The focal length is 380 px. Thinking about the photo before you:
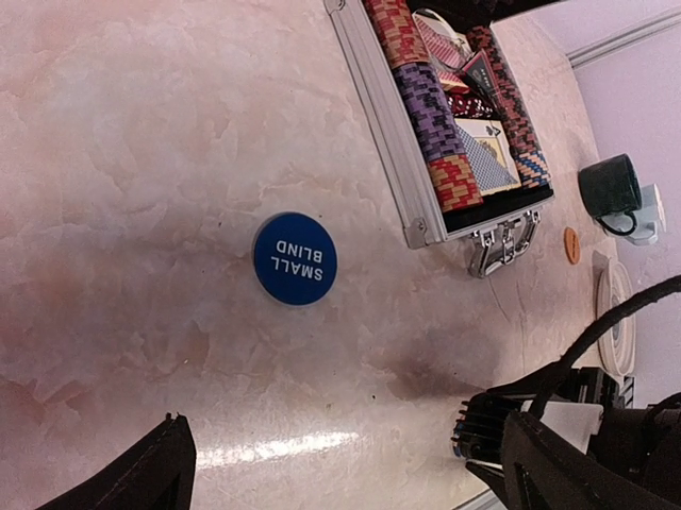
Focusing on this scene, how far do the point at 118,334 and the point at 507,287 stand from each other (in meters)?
0.301

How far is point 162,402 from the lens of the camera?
0.487 ft

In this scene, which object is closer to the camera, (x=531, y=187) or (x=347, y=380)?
(x=347, y=380)

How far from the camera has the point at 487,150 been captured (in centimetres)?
28.7

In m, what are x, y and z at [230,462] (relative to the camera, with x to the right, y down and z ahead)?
(-0.055, 0.102, 0.160)

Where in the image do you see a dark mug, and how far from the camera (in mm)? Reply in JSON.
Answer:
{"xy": [610, 186], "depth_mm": 448}

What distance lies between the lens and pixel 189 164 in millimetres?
174

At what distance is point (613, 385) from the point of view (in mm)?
204

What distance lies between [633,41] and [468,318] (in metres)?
0.835

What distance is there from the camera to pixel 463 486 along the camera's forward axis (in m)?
0.249

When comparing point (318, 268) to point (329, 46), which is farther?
point (329, 46)

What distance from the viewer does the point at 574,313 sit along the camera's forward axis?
40.6 cm

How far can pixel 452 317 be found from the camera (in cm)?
26.6

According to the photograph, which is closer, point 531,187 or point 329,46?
point 329,46

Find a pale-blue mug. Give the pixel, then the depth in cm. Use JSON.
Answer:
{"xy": [651, 213], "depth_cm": 44.5}

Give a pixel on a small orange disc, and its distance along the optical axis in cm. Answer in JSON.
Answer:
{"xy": [571, 244], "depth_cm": 42.3}

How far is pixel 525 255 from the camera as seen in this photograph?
0.346 meters

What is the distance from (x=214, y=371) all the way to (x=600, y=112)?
35.69 inches

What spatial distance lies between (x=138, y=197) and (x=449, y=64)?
25.2 cm

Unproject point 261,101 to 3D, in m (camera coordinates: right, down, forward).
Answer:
(-0.047, -0.090, 0.203)
